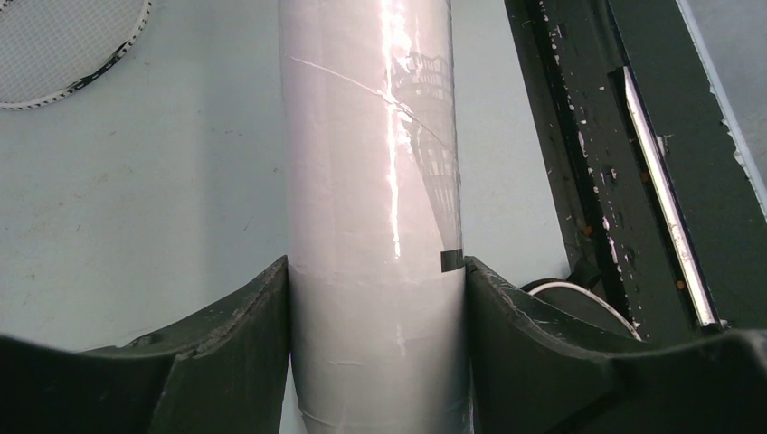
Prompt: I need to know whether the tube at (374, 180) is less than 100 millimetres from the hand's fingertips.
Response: yes

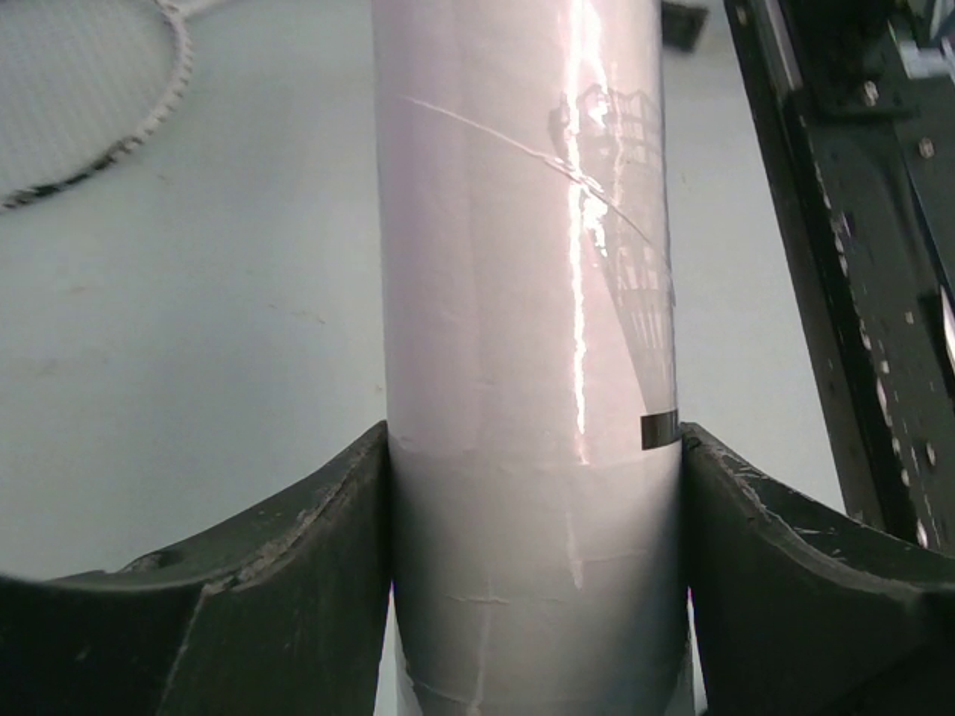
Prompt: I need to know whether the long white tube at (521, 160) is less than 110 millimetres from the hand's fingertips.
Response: yes

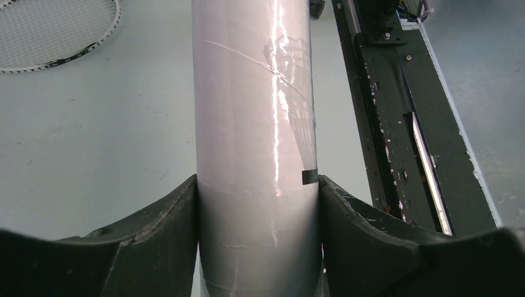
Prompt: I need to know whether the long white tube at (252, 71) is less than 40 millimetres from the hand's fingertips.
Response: no

